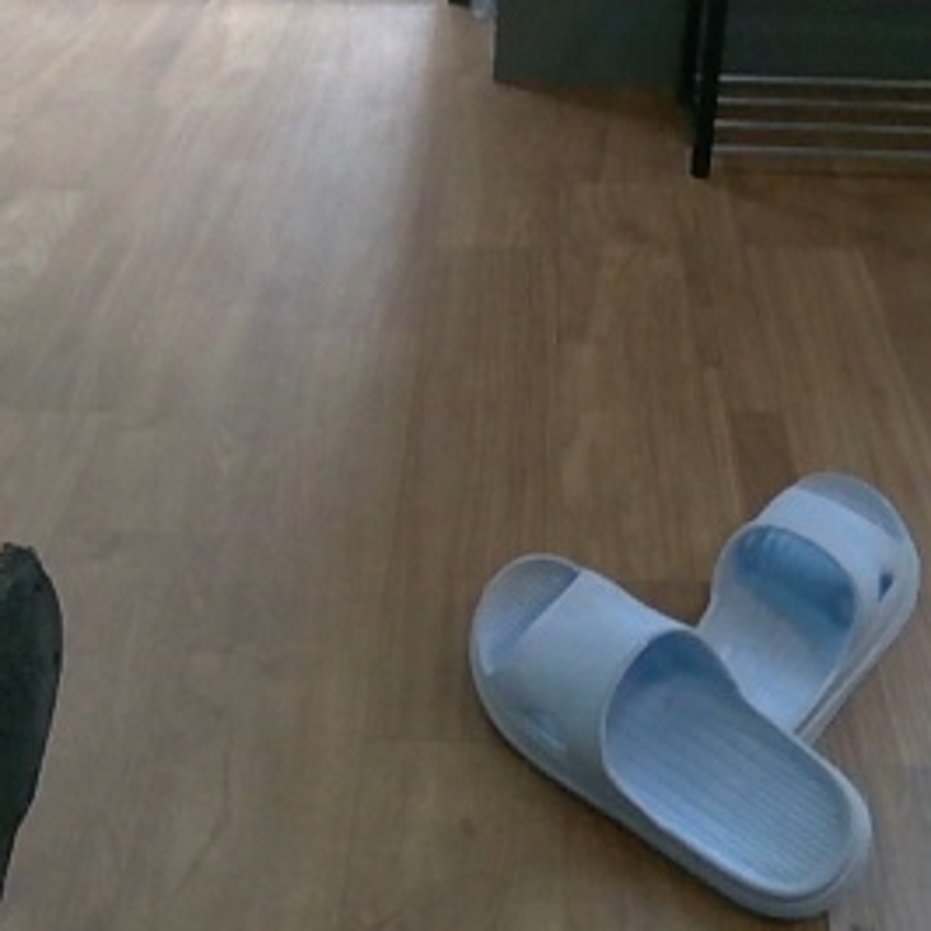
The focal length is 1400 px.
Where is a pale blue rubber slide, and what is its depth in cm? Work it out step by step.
Pixel: (603, 691)
Opposite edges: (478, 606), (864, 867)
Apparent size = √((864 − 478)² + (867 − 606)²) = 466 px
Actual size ≈ 22.8 cm
Distance = focal length × actual size / apparent size = 1400 × 22.8 / 466 = 68.5 cm
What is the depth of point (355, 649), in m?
0.780
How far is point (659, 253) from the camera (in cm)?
115.2
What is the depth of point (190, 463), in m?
0.915
